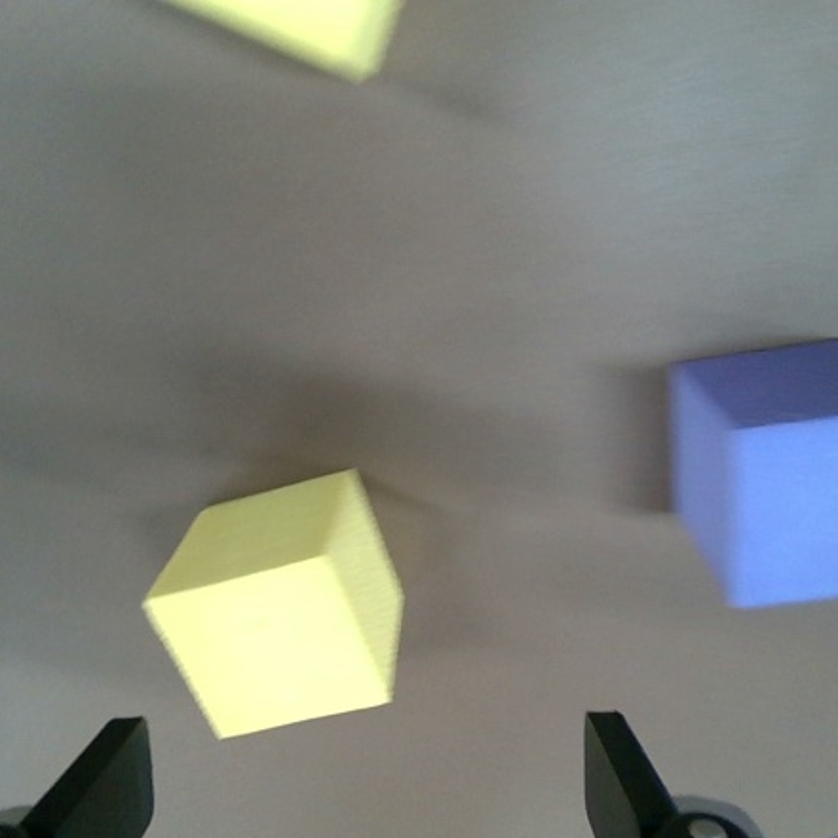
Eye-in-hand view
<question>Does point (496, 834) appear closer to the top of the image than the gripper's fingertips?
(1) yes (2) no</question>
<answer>(2)</answer>
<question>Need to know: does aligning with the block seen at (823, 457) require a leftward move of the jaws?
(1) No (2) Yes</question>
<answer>(1)</answer>
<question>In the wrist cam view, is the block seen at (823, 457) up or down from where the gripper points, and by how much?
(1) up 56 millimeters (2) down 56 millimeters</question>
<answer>(1)</answer>
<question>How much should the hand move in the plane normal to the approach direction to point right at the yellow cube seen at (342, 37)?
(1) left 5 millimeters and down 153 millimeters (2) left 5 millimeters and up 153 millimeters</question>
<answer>(2)</answer>
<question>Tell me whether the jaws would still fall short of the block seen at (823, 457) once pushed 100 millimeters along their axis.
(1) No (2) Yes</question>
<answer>(1)</answer>
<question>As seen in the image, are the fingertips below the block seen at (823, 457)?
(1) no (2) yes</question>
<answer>(2)</answer>
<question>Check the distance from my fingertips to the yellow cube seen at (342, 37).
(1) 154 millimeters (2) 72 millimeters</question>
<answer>(1)</answer>
